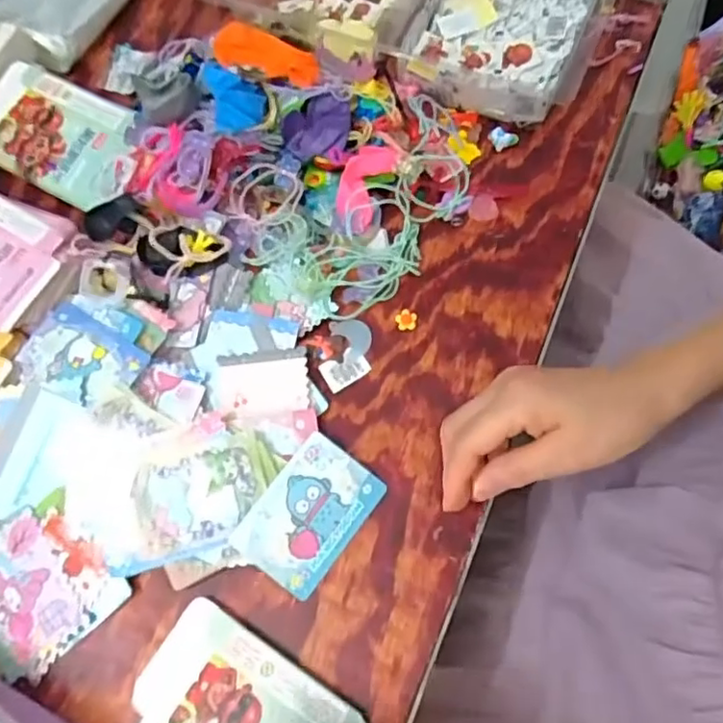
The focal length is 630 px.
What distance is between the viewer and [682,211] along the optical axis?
69.8 centimetres

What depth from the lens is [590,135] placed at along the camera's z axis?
0.503 metres

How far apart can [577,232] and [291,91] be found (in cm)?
24.8

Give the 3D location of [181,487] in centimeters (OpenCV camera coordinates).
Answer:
(-11.6, 8.1, 42.4)

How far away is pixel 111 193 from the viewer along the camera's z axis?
498 mm

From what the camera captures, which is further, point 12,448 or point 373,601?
point 12,448

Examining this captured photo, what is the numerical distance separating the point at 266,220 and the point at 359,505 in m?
0.225

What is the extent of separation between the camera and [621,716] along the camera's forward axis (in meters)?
0.408

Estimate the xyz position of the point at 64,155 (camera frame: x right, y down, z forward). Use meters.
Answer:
(-0.236, -0.166, 0.518)

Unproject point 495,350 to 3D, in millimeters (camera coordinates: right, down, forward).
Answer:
(98, -8, 450)

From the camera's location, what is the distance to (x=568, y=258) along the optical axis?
0.468 m

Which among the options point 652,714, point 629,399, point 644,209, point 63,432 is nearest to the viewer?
point 629,399

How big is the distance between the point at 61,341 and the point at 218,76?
0.226m

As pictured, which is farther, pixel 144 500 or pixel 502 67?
pixel 502 67

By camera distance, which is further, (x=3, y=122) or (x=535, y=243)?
(x=3, y=122)

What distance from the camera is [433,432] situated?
0.431 metres

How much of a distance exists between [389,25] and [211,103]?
0.581 feet

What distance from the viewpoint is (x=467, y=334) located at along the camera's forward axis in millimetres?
457

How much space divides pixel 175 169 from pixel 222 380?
170mm

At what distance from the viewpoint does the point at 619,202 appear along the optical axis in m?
0.600

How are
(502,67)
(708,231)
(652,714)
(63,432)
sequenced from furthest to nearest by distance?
(708,231) > (502,67) > (63,432) > (652,714)

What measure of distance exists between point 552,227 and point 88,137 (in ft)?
1.249

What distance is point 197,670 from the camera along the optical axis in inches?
15.51
